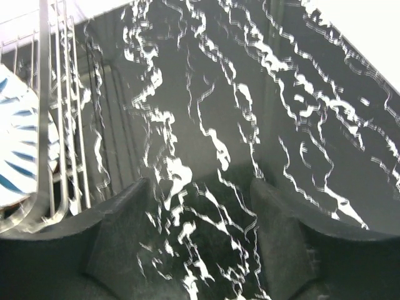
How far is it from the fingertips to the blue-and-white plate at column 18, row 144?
23.8 cm.
